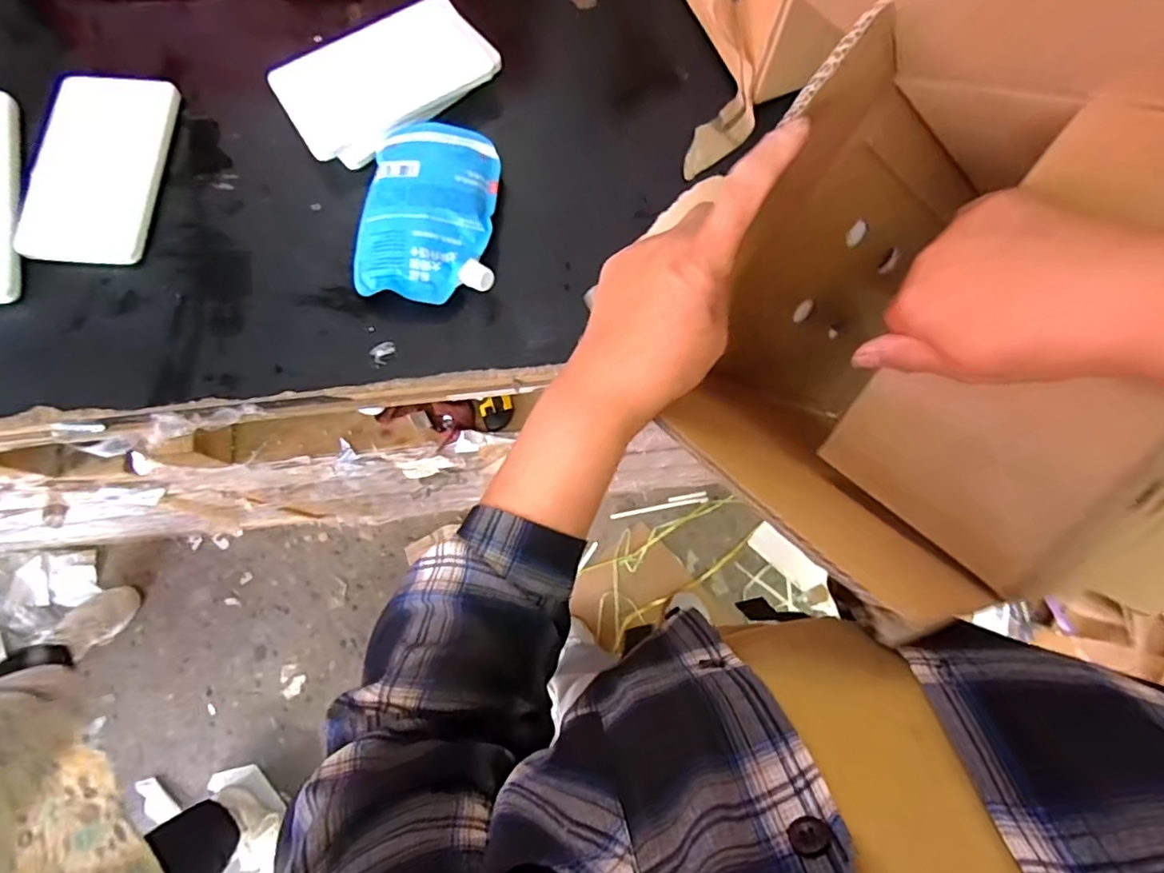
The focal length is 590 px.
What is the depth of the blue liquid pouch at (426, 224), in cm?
64.4
